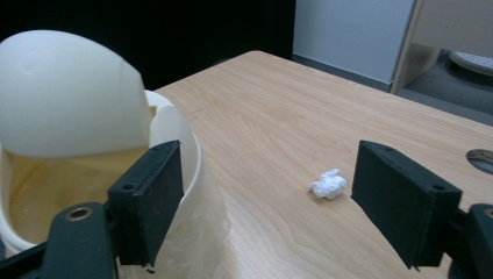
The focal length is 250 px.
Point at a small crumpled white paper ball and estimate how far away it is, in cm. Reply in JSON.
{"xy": [328, 185], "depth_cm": 29.1}
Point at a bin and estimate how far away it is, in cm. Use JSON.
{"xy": [174, 123], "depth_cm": 16.8}
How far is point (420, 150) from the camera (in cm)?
35.2
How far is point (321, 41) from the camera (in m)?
1.606
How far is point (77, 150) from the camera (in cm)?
13.2
